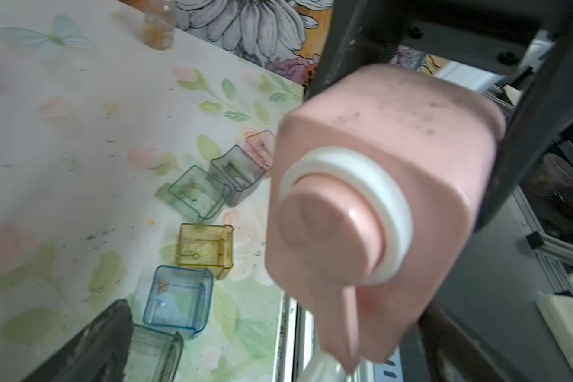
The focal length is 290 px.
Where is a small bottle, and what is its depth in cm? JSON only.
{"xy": [159, 17], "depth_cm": 48.9}
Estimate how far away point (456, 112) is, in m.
0.081
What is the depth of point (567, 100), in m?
0.070
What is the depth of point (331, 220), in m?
0.066
